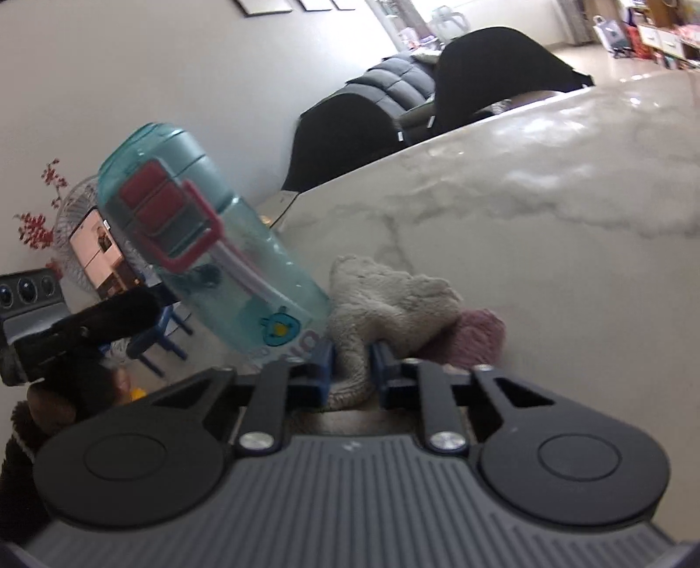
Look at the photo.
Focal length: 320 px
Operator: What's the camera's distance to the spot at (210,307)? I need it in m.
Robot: I'd say 0.144 m.
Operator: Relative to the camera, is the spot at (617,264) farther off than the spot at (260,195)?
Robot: No
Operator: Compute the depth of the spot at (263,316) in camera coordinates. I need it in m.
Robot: It's roughly 0.150 m from the lens.
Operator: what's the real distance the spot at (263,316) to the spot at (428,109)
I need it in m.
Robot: Close to 1.222 m.
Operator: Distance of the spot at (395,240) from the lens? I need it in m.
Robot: Depth: 0.273 m.
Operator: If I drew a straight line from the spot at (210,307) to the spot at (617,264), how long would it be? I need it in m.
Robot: roughly 0.210 m
